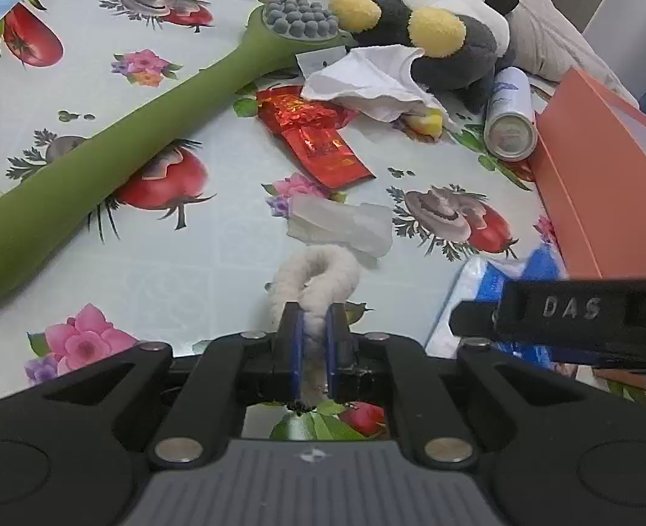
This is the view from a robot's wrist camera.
| spatial distance the long green plush toothbrush located at column 85, row 167 to the spot at pixel column 527, row 323 | 216 millimetres |
| depth at the white cylindrical can located at column 512, row 112 | 427 millimetres |
| distance from camera to the bed located at column 207, row 252 | 237 millimetres |
| farther target (the spot at pixel column 305, row 59, the long green plush toothbrush located at column 85, row 167) | the spot at pixel column 305, row 59 |
| depth at the red foil packet located at column 316, row 130 | 341 millimetres |
| the white cloth located at column 365, row 81 / the spot at pixel column 427, row 47 distance | 83 millimetres |
| more remote of the spot at pixel column 261, row 0 and the spot at pixel column 396, row 180 | the spot at pixel column 261, row 0 |
